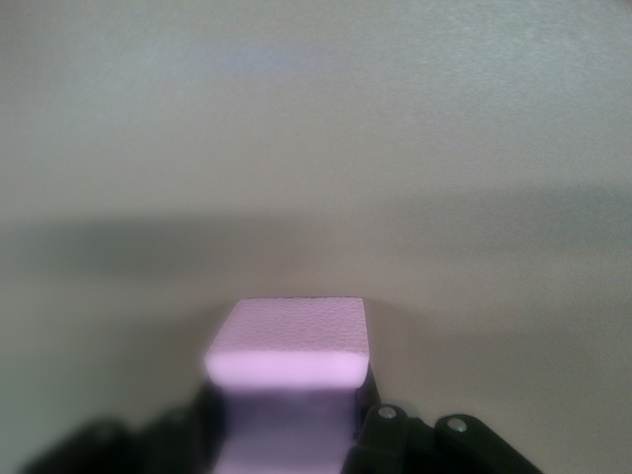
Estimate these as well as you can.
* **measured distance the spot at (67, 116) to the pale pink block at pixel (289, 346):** 145 mm
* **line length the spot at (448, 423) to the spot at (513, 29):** 153 mm
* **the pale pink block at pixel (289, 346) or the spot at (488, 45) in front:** The pale pink block at pixel (289, 346)
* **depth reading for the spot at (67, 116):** 172 mm
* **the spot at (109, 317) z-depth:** 195 mm
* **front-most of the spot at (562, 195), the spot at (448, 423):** The spot at (448, 423)
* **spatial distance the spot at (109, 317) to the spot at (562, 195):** 227 mm
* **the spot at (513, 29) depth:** 156 mm
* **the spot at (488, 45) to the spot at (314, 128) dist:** 80 mm
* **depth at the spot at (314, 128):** 169 mm
